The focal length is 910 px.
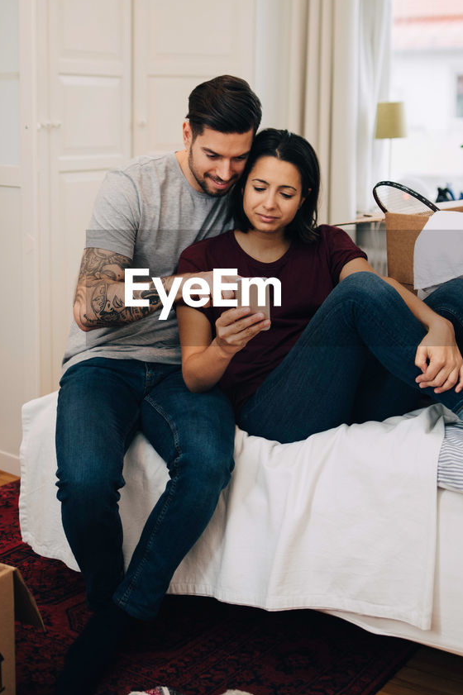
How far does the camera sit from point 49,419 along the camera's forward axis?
2.01 metres

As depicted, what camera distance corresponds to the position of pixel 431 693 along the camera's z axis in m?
1.82

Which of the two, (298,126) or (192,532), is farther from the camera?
(298,126)

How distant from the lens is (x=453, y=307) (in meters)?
1.83

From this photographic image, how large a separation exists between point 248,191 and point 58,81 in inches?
56.5

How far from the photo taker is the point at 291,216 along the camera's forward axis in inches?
75.8

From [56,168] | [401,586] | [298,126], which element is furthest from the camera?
[298,126]

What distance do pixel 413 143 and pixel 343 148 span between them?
475 mm

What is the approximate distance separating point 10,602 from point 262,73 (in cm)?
251

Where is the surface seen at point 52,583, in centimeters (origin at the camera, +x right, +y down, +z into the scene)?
(-43, 56, 220)

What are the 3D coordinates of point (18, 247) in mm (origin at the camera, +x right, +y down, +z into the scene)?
(-662, -310, 2781)

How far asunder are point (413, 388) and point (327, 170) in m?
1.96

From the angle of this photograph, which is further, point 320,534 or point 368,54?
point 368,54

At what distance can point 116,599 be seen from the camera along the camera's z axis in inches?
69.3

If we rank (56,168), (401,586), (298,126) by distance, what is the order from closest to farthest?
(401,586)
(56,168)
(298,126)

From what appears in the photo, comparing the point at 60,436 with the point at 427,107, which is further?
the point at 427,107

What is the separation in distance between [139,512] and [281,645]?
0.41m

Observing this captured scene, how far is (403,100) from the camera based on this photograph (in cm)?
390

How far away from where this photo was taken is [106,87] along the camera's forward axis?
3.27 metres

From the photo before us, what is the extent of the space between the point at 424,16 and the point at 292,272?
229cm

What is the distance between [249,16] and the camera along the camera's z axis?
3391mm

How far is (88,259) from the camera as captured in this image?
6.35 feet

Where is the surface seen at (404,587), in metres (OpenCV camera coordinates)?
(0.31, 0.43, 1.67)
